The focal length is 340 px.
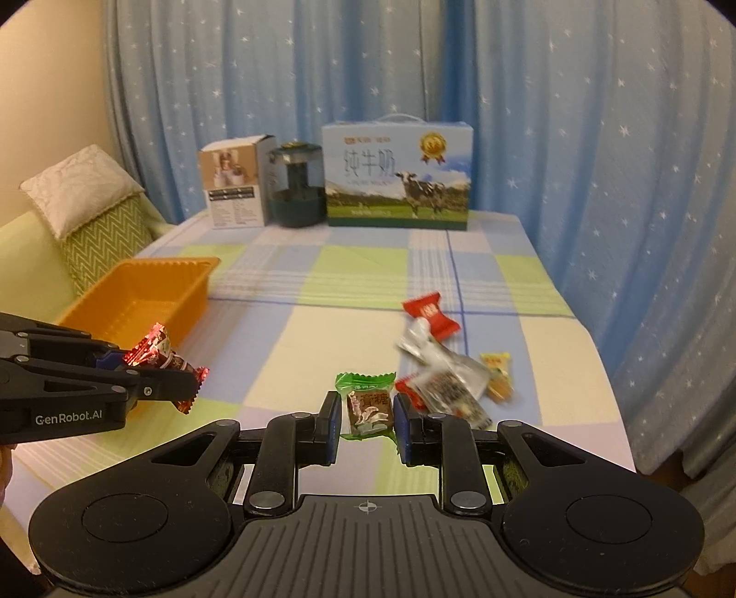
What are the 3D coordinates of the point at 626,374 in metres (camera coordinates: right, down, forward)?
(0.863, 0.186, 0.897)

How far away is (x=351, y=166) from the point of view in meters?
0.596

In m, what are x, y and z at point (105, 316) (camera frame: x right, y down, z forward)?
(-0.404, -0.003, 0.421)

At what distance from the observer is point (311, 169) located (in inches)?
24.31

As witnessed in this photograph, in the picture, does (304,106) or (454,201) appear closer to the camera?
(454,201)

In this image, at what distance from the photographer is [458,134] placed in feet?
1.745

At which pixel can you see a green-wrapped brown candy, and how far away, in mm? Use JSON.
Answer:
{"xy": [368, 407], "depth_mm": 138}

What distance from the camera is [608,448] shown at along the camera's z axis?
254 millimetres

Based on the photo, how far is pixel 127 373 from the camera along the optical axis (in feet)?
0.467

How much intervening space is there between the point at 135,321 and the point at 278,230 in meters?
0.341

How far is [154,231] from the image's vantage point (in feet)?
4.057

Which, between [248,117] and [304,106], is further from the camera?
[248,117]

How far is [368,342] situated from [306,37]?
0.860 m

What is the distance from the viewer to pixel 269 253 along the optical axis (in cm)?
58.3

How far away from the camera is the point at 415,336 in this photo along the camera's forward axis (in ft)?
1.228

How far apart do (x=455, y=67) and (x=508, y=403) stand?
0.743 metres

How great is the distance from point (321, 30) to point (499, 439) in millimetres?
983

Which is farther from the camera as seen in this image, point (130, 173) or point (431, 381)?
point (130, 173)

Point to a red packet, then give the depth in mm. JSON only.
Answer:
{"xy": [431, 313], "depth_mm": 393}

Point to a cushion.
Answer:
[77, 193]
